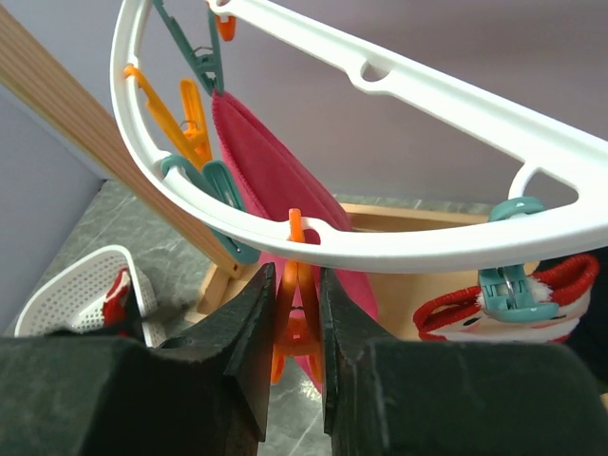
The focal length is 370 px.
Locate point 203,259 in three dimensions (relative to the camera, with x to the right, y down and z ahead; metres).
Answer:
(-0.200, 0.062, 0.695)

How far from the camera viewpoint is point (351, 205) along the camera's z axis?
595mm

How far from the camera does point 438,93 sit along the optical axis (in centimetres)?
12.0

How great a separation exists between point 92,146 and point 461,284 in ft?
1.569

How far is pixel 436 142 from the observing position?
495 mm

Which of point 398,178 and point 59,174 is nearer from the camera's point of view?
point 398,178

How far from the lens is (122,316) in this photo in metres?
0.601

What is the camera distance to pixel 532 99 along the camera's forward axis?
1.302ft

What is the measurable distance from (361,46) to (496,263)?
9.0cm

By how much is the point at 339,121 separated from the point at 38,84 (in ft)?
1.121

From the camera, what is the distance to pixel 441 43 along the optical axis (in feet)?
1.241

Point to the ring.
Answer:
(380,243)

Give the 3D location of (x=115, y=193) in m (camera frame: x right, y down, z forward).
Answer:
(-0.476, -0.080, 0.900)

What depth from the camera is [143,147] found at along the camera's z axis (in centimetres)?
16.3

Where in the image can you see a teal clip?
(503, 290)

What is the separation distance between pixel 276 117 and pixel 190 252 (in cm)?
32.2

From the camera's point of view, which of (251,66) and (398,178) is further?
(398,178)

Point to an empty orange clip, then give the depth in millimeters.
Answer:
[290,346], 126 millimeters

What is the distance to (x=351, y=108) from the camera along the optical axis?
19.44 inches

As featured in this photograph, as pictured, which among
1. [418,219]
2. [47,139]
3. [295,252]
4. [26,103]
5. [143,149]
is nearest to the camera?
[295,252]
